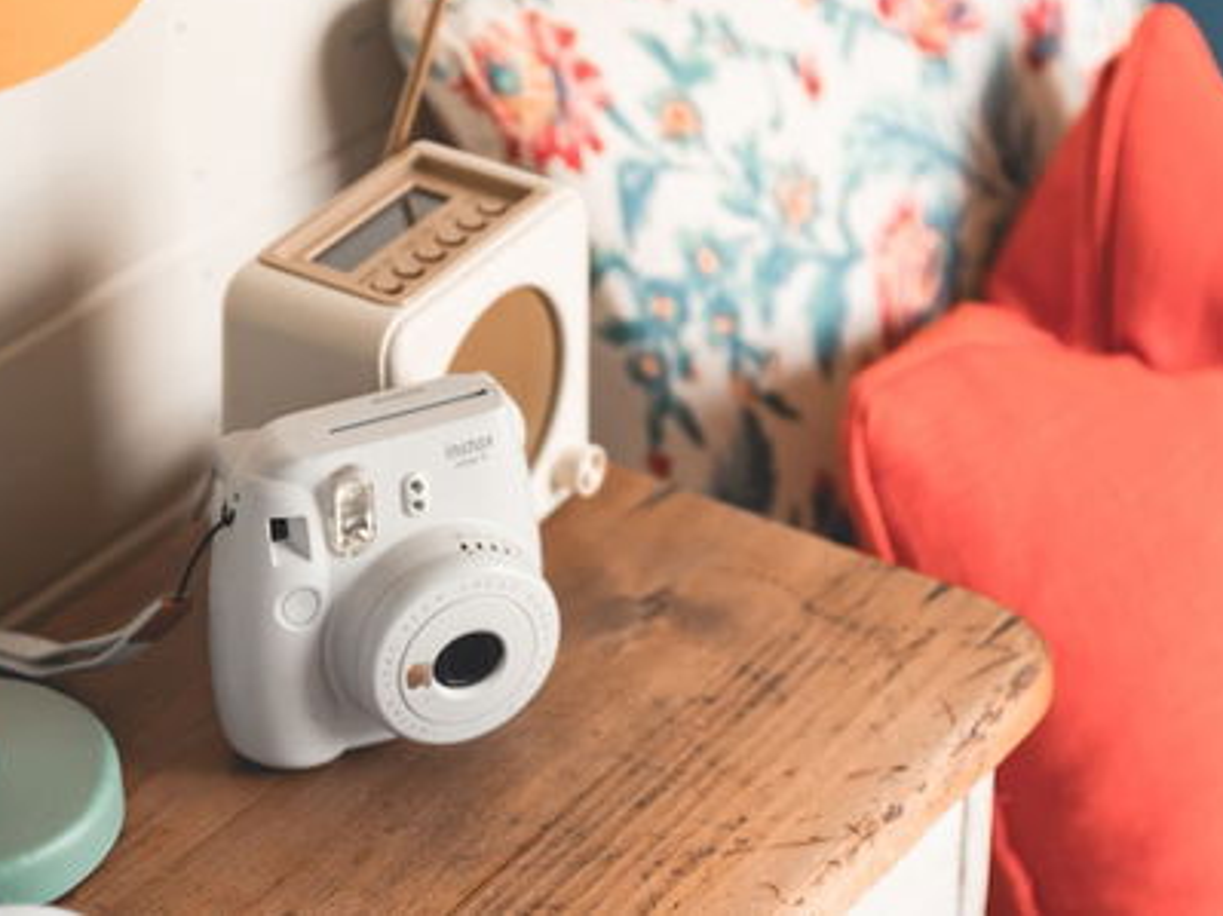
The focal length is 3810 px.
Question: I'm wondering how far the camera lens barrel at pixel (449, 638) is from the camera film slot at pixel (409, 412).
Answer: Looks like 0.2 ft.

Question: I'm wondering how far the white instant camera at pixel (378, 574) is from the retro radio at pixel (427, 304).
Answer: Looks like 0.3 ft.

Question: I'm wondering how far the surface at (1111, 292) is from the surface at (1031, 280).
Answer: Looks like 0.1 ft.

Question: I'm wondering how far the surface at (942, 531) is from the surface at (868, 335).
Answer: Looks like 0.5 ft.

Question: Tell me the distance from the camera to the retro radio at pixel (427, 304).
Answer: That's 4.0 ft.

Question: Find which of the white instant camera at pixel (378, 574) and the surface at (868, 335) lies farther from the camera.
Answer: The surface at (868, 335) is further away.

